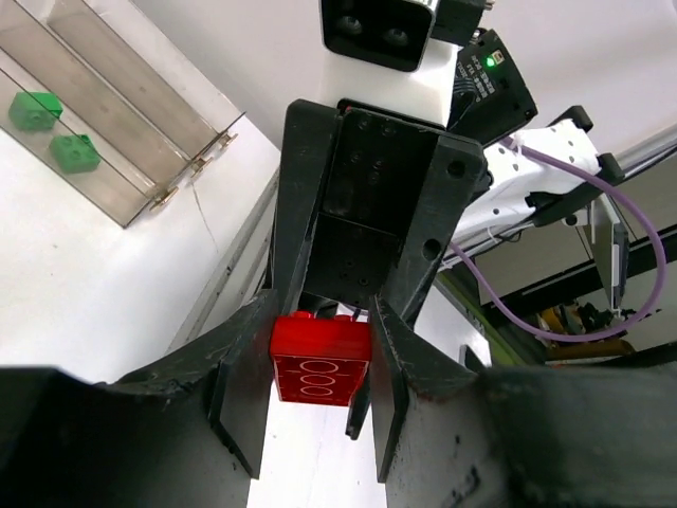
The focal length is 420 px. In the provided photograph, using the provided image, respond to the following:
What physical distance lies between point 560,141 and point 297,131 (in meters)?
0.337

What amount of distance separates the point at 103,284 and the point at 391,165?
1.070 ft

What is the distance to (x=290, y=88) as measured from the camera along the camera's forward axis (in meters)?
0.691

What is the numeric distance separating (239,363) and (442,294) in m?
0.901

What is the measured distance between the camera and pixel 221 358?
0.086 m

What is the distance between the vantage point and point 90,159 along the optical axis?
40.0 cm

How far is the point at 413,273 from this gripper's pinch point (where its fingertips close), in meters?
0.043

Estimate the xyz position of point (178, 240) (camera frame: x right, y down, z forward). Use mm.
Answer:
(-184, -20, 475)

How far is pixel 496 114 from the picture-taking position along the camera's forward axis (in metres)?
0.239

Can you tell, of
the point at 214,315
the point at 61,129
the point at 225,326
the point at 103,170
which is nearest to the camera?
the point at 225,326

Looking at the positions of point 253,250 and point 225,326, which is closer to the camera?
point 225,326

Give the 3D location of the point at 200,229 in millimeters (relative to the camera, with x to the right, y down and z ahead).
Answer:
(-169, -35, 507)

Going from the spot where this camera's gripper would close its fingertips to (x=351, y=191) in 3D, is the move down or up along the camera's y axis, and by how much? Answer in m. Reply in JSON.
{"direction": "up", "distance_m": 0.047}

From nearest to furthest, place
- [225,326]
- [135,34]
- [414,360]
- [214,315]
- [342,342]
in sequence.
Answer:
[414,360]
[225,326]
[342,342]
[214,315]
[135,34]

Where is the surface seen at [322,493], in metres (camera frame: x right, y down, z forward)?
(-0.019, 0.266, 0.466)

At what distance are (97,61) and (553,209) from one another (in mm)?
572

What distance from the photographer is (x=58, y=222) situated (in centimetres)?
38.3

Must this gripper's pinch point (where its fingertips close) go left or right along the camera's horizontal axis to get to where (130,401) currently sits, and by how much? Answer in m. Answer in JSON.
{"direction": "left", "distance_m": 0.017}

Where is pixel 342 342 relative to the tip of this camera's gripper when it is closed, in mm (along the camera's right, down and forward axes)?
(7, 10, -19)

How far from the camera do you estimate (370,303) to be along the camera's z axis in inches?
5.23

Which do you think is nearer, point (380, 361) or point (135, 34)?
point (380, 361)

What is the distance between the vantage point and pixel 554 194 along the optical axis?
0.456 meters

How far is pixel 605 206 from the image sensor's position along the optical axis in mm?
652

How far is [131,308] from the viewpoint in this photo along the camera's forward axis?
398 mm

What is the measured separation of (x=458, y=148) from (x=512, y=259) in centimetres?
363.5

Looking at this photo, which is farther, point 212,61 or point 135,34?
point 212,61

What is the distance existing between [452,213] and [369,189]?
0.040m
